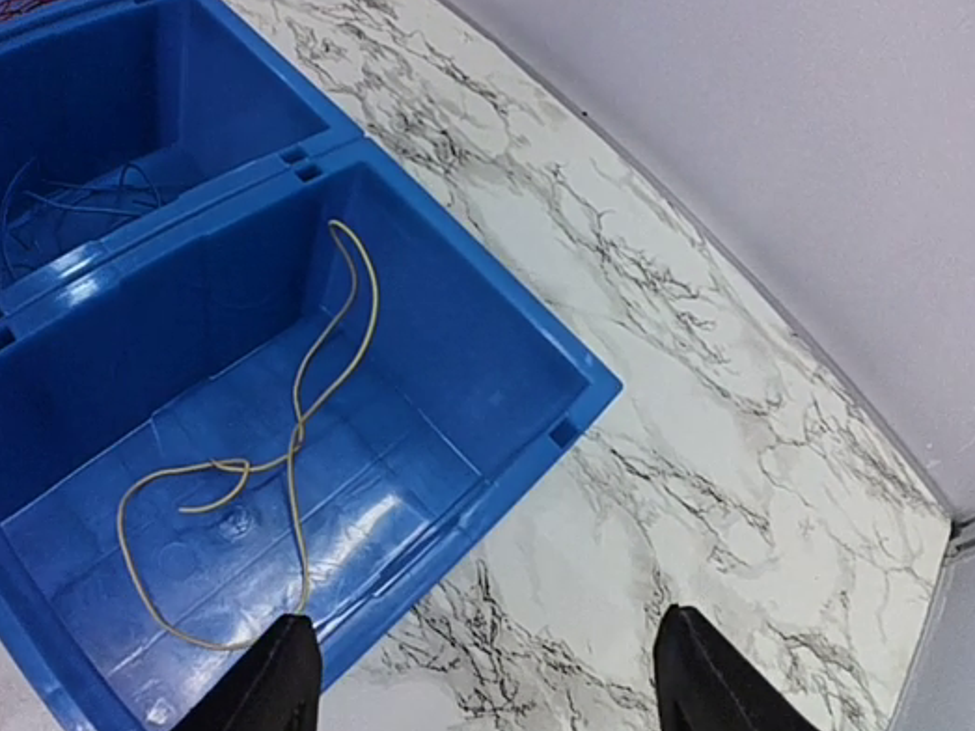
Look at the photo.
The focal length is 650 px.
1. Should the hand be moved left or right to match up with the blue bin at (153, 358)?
left
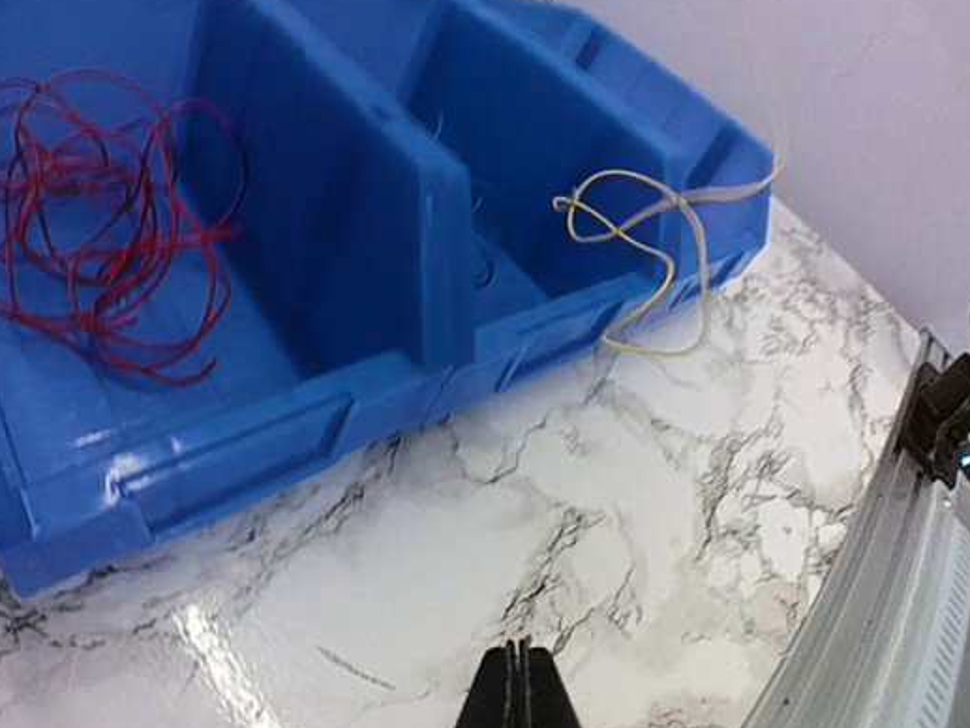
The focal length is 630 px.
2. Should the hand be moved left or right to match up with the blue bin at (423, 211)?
left
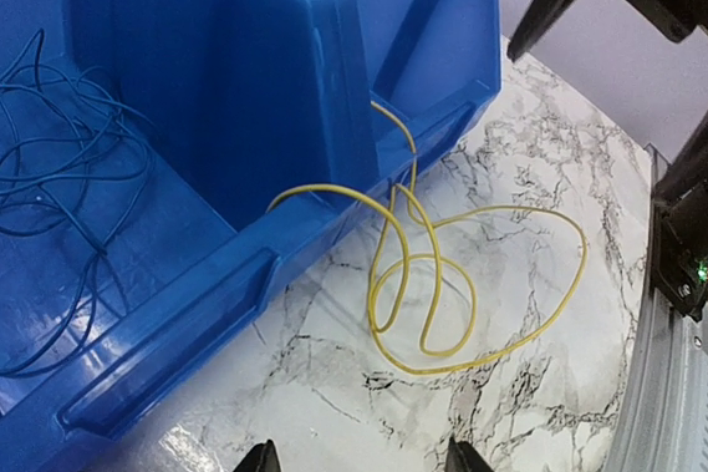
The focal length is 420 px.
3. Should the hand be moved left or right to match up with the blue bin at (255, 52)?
left
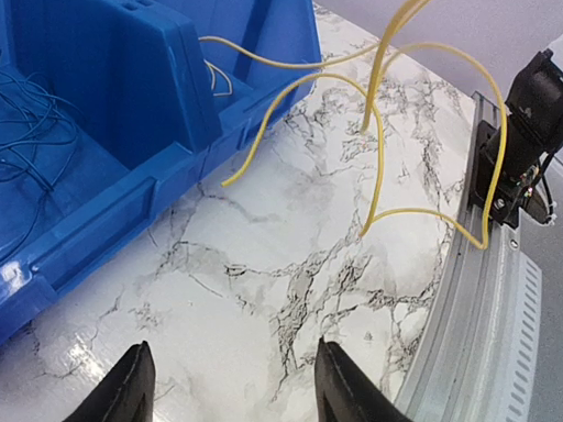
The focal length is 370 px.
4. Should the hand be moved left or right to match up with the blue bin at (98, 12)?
left
